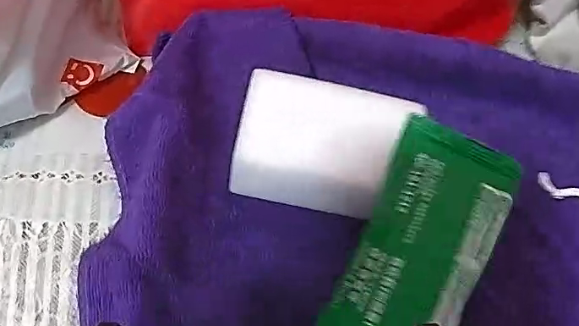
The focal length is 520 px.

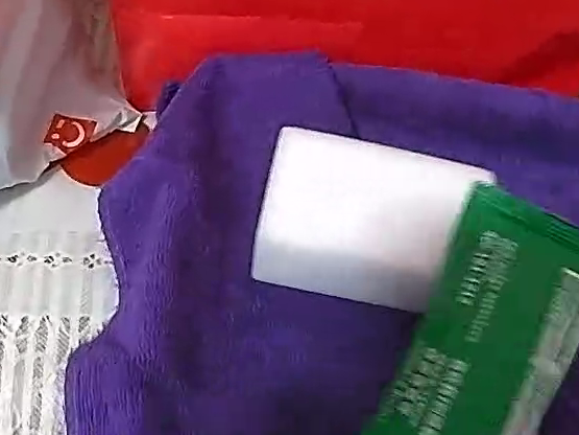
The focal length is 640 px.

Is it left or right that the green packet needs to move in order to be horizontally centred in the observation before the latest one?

left

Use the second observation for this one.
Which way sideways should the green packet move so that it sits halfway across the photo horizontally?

left

